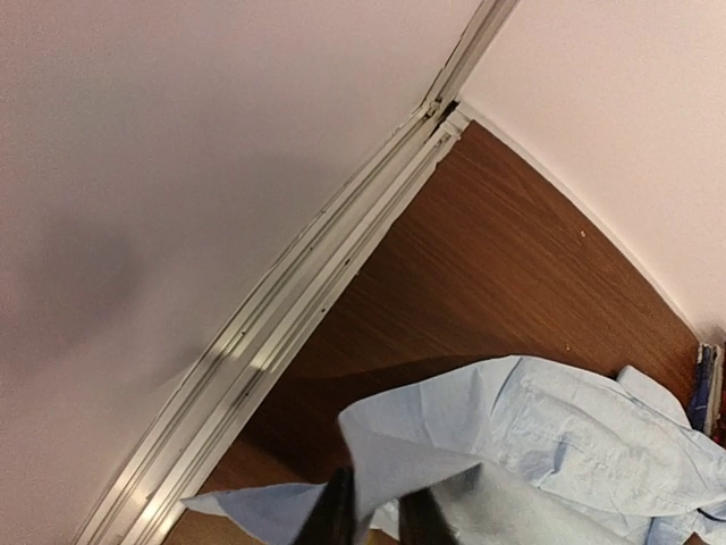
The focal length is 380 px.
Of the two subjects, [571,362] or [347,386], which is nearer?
[347,386]

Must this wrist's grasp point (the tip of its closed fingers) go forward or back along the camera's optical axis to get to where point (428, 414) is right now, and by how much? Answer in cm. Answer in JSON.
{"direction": "forward", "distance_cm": 19.5}

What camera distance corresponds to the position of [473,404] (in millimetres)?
305

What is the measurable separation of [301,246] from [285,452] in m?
0.174

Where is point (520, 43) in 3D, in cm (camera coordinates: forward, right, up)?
(35.7, 16.9, 27.6)

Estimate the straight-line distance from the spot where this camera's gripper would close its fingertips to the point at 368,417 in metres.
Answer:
0.196

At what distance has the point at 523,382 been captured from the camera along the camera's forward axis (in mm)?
328

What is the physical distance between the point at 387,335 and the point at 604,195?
364 millimetres

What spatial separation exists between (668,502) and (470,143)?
0.499m

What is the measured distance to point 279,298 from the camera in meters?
0.315

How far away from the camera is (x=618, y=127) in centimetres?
36.3

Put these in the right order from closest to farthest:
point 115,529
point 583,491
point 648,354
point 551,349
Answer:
point 115,529
point 583,491
point 551,349
point 648,354

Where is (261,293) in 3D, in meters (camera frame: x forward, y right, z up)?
(0.312, -0.094, -0.008)

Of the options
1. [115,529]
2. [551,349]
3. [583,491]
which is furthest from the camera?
[551,349]

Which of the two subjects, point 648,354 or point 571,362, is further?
point 648,354

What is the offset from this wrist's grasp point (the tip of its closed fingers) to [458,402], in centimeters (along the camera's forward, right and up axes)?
(20.9, 7.0, -4.5)

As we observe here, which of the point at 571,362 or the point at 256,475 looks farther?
the point at 571,362

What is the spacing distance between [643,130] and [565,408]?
12.85 inches

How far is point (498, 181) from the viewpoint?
0.417 metres

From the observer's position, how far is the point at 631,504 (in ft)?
0.985

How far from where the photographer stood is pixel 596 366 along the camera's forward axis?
15.13 inches

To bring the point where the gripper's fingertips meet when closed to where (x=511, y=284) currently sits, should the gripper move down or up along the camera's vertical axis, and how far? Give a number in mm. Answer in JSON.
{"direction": "up", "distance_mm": 53}

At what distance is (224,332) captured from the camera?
0.293m

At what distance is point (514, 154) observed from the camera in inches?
17.30

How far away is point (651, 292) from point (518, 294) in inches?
10.43

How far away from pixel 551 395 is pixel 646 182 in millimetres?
300

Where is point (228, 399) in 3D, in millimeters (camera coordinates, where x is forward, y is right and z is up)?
(276, -113, -90)
